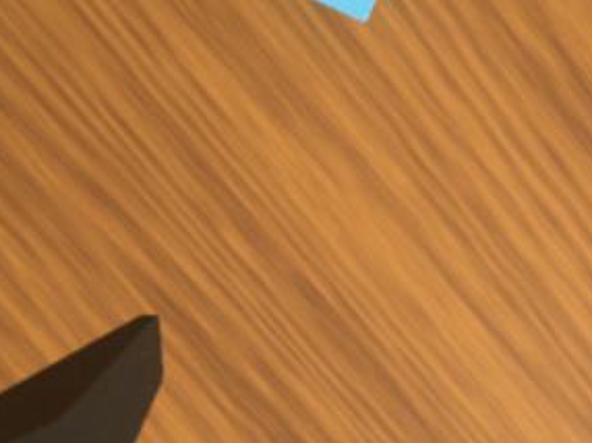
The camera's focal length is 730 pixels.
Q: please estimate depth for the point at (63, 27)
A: It's roughly 20.5 centimeters from the lens.
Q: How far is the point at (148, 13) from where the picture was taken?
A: It's about 20.2 centimeters away.
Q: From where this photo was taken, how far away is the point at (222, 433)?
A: That's 23.6 centimeters.
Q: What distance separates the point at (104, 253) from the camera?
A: Roughly 22.3 centimeters from the viewpoint.
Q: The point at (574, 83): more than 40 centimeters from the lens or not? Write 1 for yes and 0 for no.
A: 0
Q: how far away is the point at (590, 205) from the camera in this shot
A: About 20.3 centimeters.
